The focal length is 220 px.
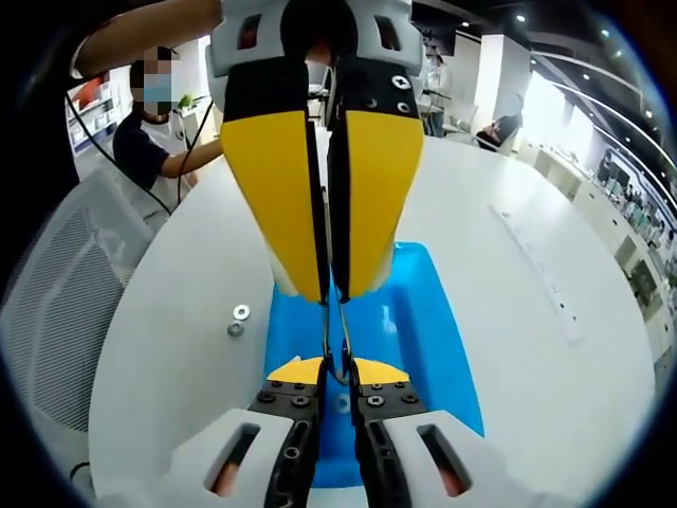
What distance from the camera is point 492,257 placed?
25.1 centimetres

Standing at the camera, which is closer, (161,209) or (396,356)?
(396,356)

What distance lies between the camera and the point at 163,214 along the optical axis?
0.604 m

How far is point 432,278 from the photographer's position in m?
0.162

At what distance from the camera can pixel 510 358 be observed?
0.156m

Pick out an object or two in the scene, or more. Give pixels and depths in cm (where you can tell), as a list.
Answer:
- container (423, 329): 16.5 cm
- thin metal tweezers (346, 327)
- mesh chair (63, 307)

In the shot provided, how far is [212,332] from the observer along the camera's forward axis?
17.1cm

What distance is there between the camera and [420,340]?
16.7 cm

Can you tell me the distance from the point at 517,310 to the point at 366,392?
0.747ft

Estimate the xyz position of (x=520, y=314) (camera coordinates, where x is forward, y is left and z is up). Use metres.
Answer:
(0.189, -0.207, -0.064)

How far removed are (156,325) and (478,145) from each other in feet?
7.380

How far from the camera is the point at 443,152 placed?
0.538m

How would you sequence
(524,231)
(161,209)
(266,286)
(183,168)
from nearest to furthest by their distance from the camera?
(266,286), (524,231), (183,168), (161,209)

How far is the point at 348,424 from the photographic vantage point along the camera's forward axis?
12.6cm

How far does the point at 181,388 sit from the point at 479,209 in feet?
1.559

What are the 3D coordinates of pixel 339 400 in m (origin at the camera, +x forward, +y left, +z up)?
(0.138, 0.001, -0.102)

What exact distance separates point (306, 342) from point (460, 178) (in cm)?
45.3

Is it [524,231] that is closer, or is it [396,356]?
[396,356]
